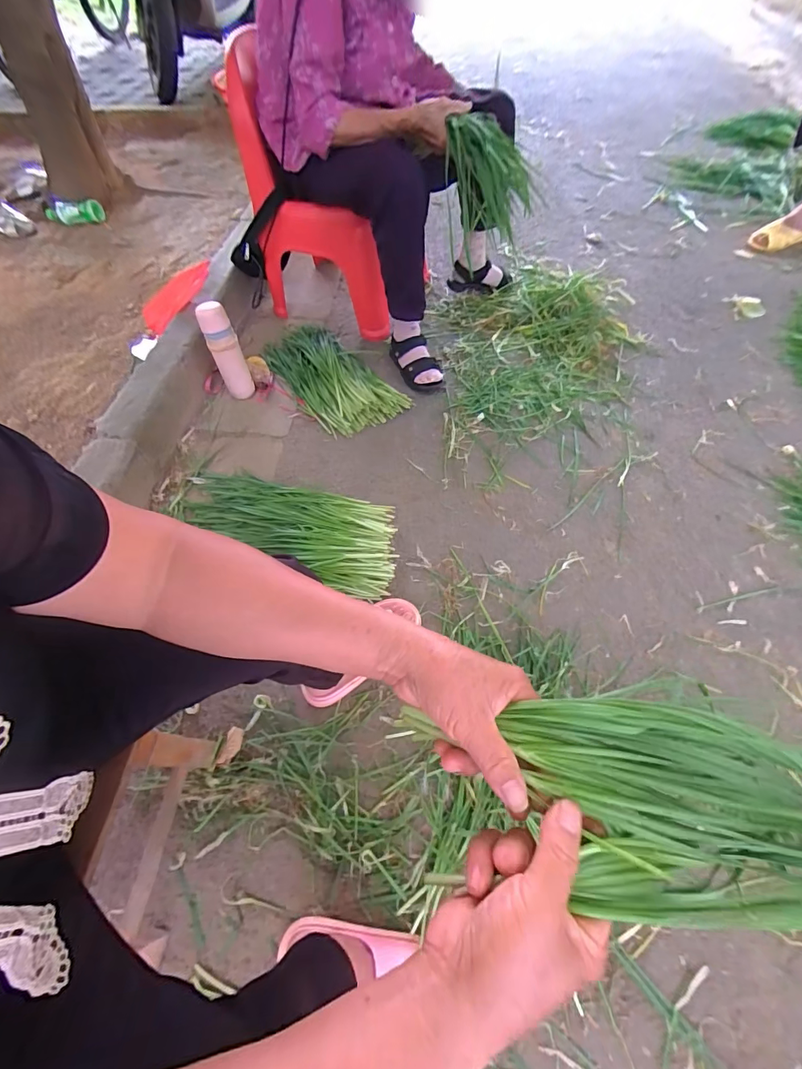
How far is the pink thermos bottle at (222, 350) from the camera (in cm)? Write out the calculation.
Endpoints: (204, 302), (246, 399)
True span ≈ 25.5 cm
Apparent span = √((246 − 204)² + (399 − 302)²) = 106 px
Focal length ≈ 420 px
Depth = focal length × true span / apparent span = 420 × 25.5 / 106 = 101.0 cm
